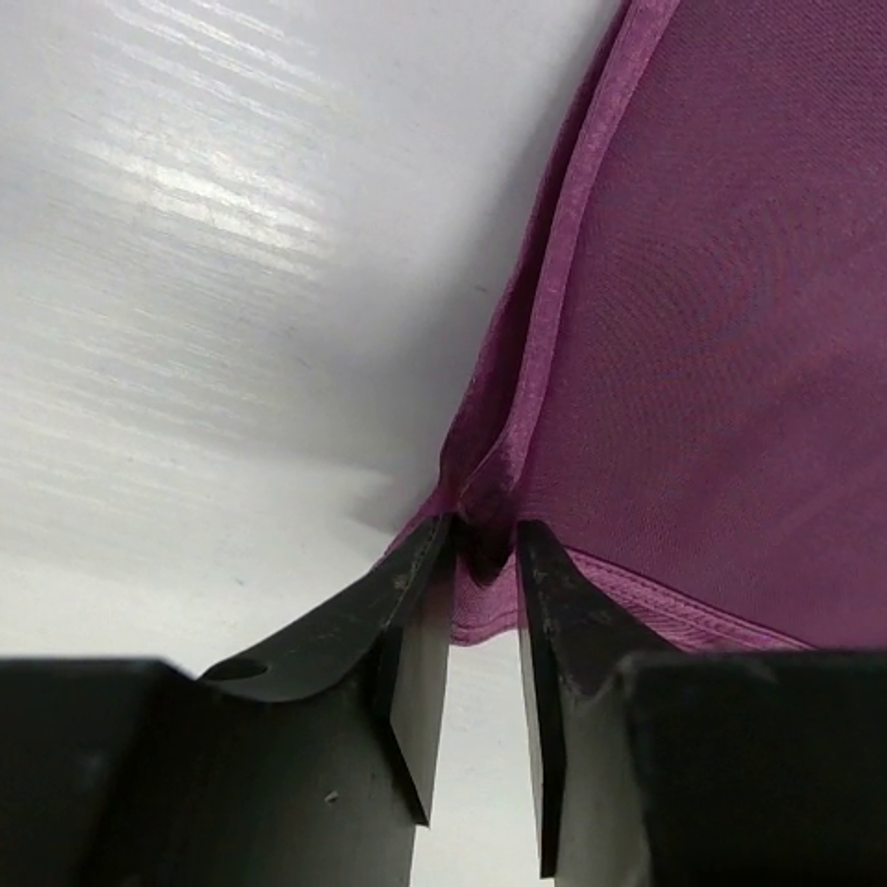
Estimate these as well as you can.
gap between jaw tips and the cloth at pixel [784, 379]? About 72 mm.
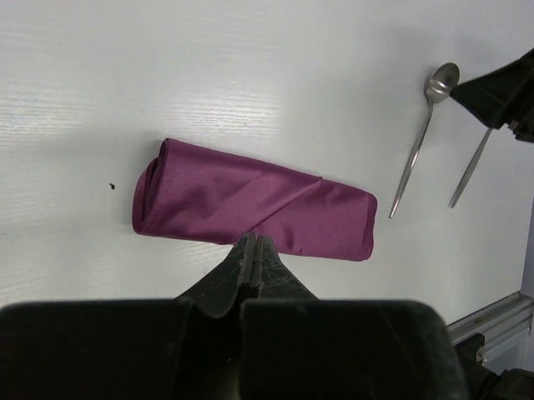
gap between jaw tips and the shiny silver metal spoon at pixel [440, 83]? About 384 mm.
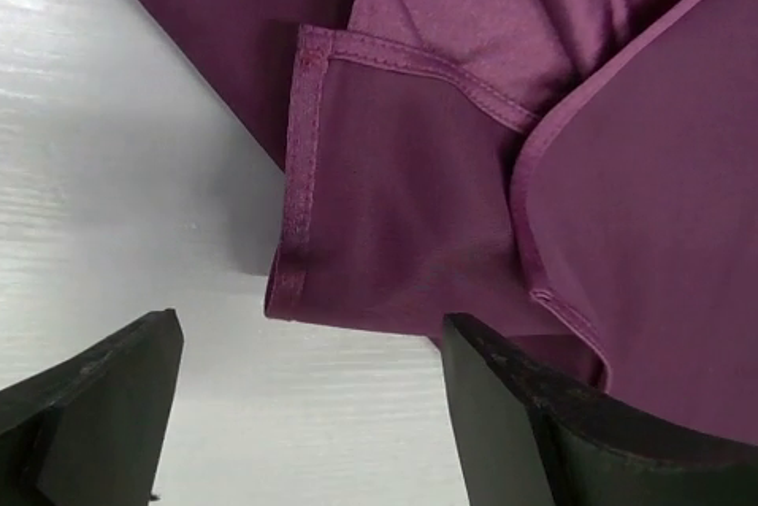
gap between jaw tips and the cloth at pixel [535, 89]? About 109 mm.
